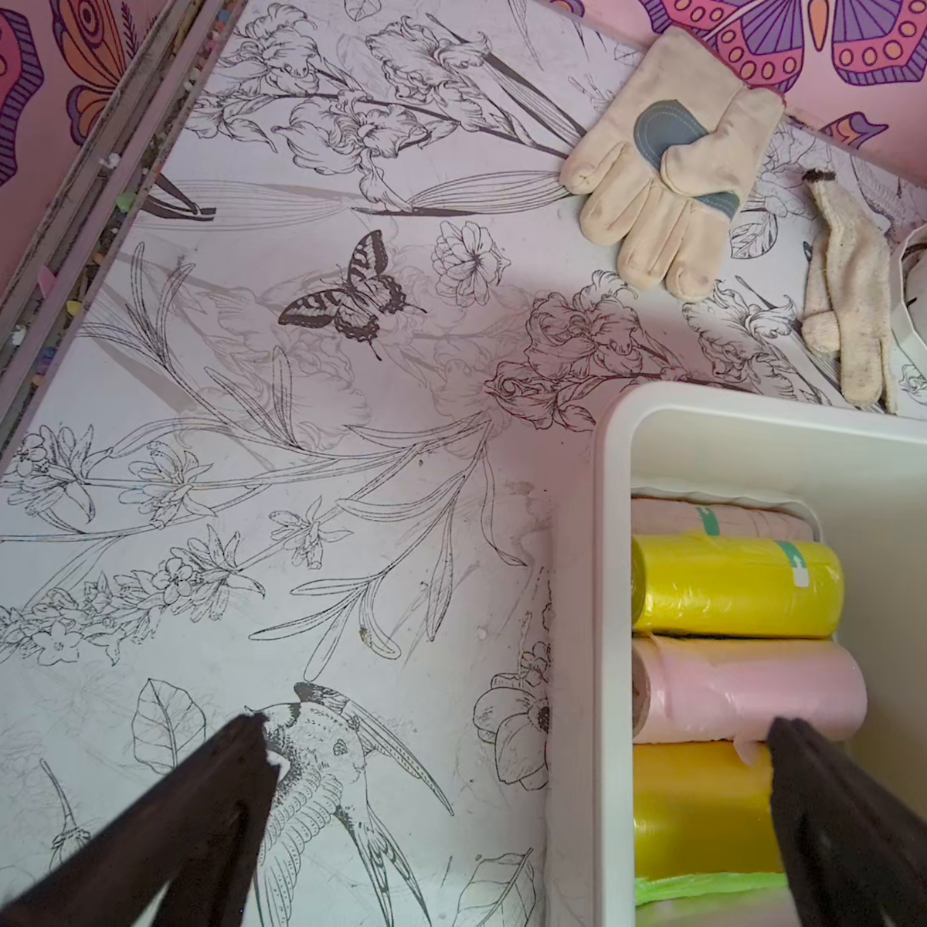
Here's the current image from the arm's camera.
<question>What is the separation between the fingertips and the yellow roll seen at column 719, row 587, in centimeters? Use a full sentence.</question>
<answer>Distance from the claw tips to the yellow roll seen at column 719, row 587 is estimated at 19.8 centimeters.</answer>
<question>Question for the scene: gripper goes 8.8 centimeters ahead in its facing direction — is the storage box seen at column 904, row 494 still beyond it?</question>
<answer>yes</answer>
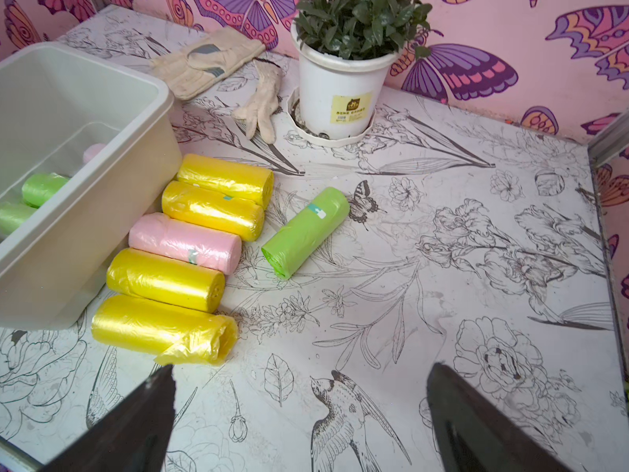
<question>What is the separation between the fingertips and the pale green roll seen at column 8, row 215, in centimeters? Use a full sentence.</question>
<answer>Distance from the claw tips to the pale green roll seen at column 8, row 215 is estimated at 43.1 centimeters.</answer>
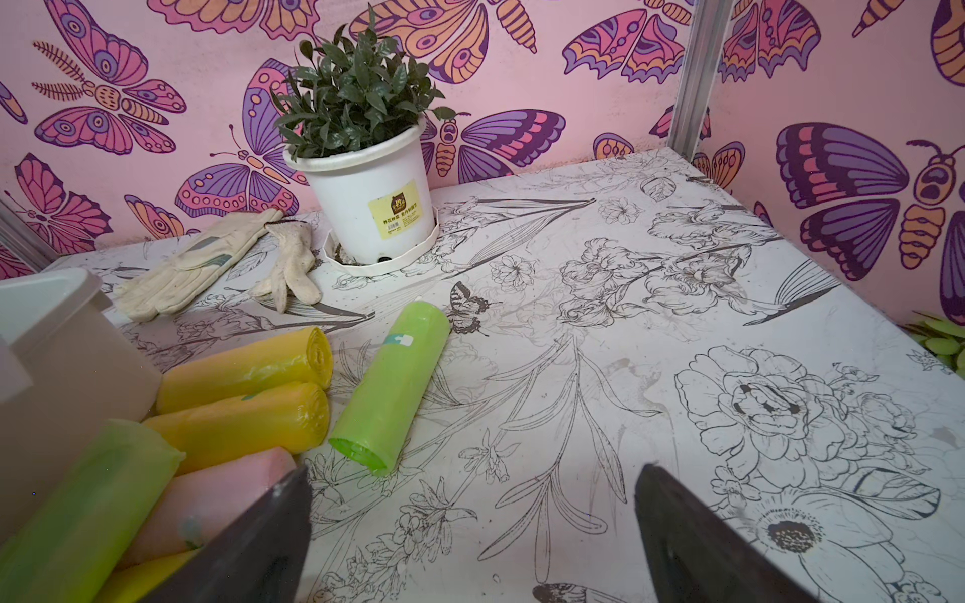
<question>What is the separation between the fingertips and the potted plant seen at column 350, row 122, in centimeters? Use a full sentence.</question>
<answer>Distance from the claw tips to the potted plant seen at column 350, row 122 is estimated at 34.7 centimeters.</answer>
